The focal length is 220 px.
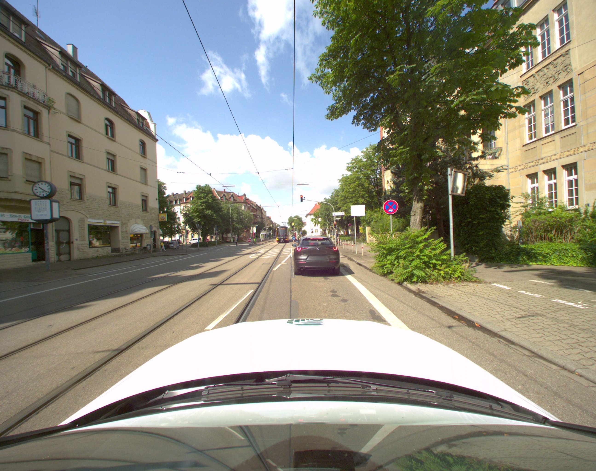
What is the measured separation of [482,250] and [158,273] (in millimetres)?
14563

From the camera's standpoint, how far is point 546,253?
836cm

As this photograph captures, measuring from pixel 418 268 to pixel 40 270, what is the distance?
20.2 metres

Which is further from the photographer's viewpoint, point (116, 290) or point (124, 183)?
point (124, 183)

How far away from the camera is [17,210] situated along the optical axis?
14705mm

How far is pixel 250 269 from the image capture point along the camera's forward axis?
34.1ft

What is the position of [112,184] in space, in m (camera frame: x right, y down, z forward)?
(-19.52, -5.07, 22.97)

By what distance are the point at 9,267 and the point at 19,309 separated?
46.8ft

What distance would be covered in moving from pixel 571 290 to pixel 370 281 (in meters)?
4.43

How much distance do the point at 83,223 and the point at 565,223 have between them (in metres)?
32.7

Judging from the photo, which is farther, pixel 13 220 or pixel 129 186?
pixel 129 186

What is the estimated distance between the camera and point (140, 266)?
606 inches

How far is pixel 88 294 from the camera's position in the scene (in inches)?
272

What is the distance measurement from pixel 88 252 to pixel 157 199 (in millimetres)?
12443

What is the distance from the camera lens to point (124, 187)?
2470cm

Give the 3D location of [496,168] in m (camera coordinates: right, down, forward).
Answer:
(10.90, -3.62, 12.49)

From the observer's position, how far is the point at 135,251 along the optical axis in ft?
84.9

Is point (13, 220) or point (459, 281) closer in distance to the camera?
point (459, 281)

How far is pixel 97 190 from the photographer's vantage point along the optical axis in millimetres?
21132

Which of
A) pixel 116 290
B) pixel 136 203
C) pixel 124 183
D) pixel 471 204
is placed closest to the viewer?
pixel 116 290

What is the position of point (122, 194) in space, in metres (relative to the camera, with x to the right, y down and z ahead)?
(-19.60, -4.30, 24.28)

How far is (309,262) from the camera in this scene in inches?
319

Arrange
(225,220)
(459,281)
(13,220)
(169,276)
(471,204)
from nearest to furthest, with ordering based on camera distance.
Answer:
(459,281)
(471,204)
(169,276)
(13,220)
(225,220)
